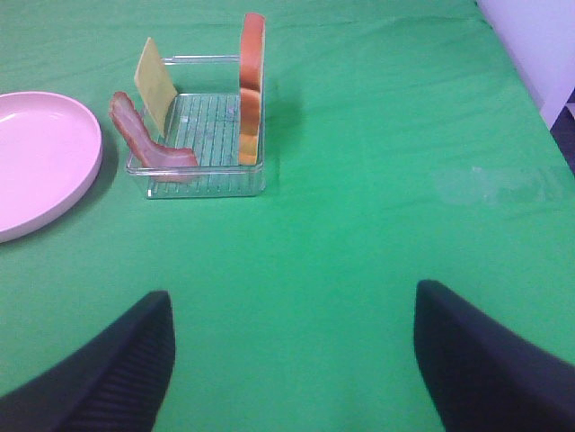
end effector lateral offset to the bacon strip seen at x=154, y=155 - left: 0.133 m
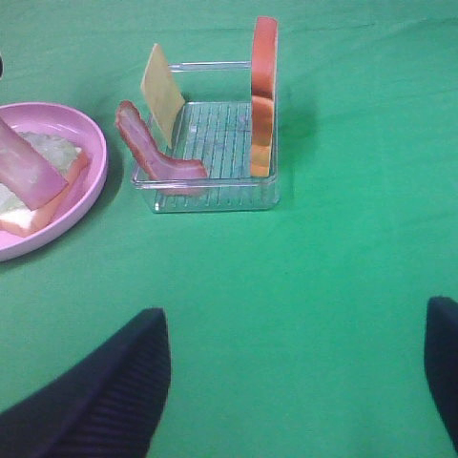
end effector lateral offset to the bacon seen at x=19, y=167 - left: 0.239 m
